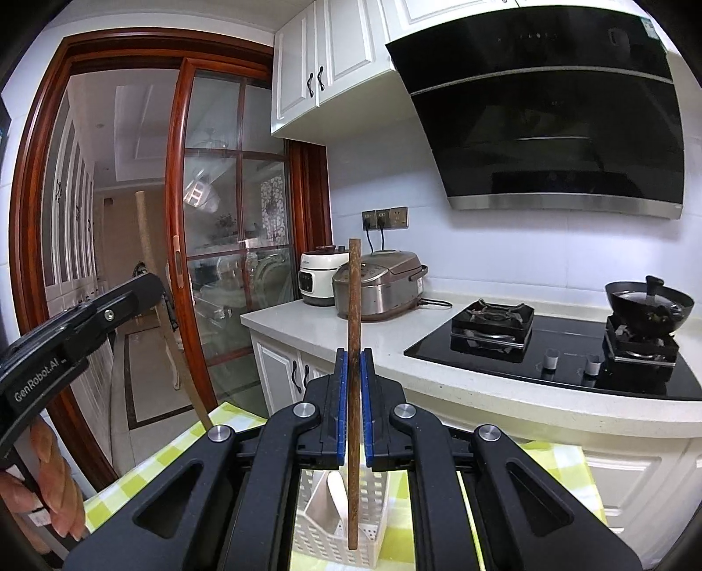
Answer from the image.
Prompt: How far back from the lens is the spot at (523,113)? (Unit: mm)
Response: 525 mm, roughly.

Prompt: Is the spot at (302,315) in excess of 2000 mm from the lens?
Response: no

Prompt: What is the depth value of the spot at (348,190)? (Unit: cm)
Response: It's about 133.6 cm away.

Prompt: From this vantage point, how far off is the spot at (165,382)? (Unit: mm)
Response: Depth: 1988 mm.

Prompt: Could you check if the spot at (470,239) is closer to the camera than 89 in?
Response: yes

